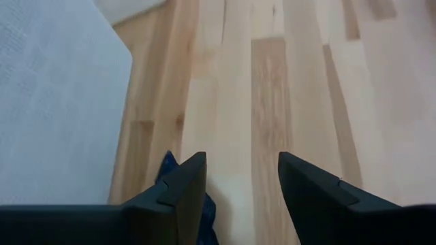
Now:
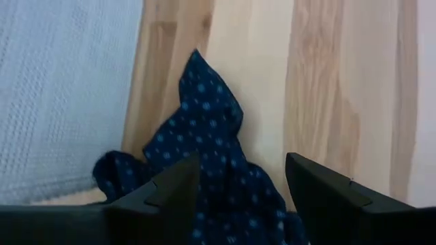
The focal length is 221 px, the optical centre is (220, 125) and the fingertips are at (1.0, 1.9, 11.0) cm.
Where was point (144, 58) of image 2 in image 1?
[124, 154]
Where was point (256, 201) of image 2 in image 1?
out of view
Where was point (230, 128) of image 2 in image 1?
[203, 223]
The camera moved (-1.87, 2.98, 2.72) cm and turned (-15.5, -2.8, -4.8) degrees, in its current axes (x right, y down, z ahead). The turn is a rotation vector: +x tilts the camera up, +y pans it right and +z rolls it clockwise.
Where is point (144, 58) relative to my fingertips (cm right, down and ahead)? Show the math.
In image 1: (124, 154)
Lens distortion: small
Corrected for the turn = (124, 154) rotated by (15.5, 2.8, 4.8) degrees = (137, 86)
Shift in y = 86 − 58 = 28 px
Pixels from centre = 86 − 125 = -39 px
Depth = (focal length × move down − pixels from centre × move ahead) / shift = (221 × 2.98 − (-39) × 2.72) / 28 = (658.58 − (-106.08)) / 28 = 764.66 / 28 = 27.3 cm
Right of the camera = (x − centre x) × depth / focal length = (144 − 220) × 27.3 / 221 = -9.4 cm
Down from the camera = (y − centre y) × depth / focal length = (58 − 125) × 27.3 / 221 = -8.3 cm
Offset = (right, down, depth) − fingertips = (-9.4, -8.3, 27.3) − (1.0, 1.9, 11.0) = (-10.4, -10.2, 16.3) cm
Is that point where the fingertips would close? no
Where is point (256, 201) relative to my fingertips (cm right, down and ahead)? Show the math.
In image 1: out of view, so can't triangulate
Estimated depth ≈ 18.6 cm
Right of the camera = (x − centre x) × depth / focal length = (256 − 220) × 18.6 / 221 = 3.0 cm
Down from the camera = (y − centre y) × depth / focal length = (201 − 125) × 18.6 / 221 = 6.4 cm
Offset = (right, down, depth) − fingertips = (3.0, 6.4, 18.6) − (1.0, 1.9, 11.0) = (2.0, 4.5, 7.6) cm
Is that point where the fingertips would close? no
